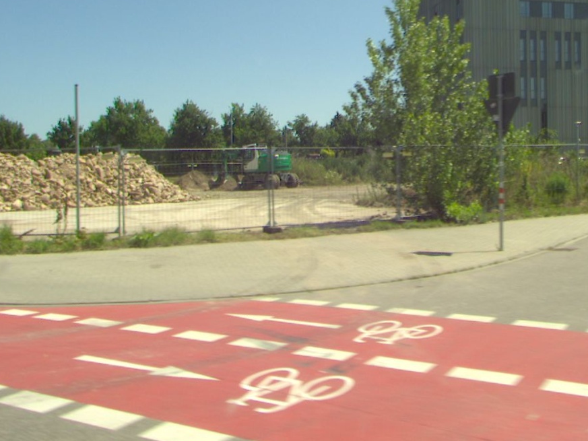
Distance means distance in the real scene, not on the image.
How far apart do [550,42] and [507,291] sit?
74222 millimetres

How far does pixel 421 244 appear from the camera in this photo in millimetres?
13905

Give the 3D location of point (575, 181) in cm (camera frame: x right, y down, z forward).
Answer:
(1000, -132, 2289)

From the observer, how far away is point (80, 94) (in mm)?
13844

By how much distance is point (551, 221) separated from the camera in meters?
17.9

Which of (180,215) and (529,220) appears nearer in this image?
(529,220)

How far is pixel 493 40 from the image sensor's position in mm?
72914

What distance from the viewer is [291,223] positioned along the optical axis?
19.3 m

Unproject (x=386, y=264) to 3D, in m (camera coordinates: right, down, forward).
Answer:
(1.59, 0.71, 11.22)

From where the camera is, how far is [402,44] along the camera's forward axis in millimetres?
17845

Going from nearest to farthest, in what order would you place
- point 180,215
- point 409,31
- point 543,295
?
point 543,295, point 409,31, point 180,215

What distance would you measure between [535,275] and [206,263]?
546 centimetres

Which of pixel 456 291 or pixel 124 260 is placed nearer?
pixel 456 291

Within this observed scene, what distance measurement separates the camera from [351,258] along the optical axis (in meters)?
11.9

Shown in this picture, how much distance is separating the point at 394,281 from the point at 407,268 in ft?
3.98

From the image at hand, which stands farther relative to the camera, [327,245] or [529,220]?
[529,220]

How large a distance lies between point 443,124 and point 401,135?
1.30 m

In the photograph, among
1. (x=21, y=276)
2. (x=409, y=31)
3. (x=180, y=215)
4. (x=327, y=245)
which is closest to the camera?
(x=21, y=276)

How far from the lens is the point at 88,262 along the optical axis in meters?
12.2

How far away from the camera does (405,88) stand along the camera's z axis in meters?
17.2

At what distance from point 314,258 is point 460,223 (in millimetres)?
6636

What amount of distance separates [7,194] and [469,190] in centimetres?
1891

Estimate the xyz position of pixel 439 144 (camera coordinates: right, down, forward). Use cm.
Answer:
(414, -208, 1849)
